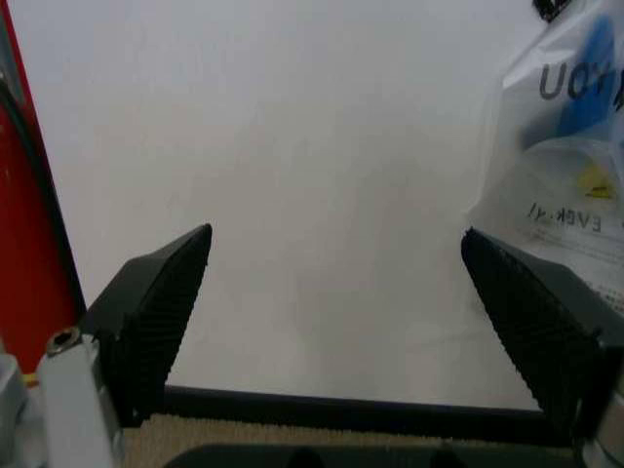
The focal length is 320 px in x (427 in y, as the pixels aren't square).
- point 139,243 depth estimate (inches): 20
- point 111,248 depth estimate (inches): 20
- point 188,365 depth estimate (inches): 23
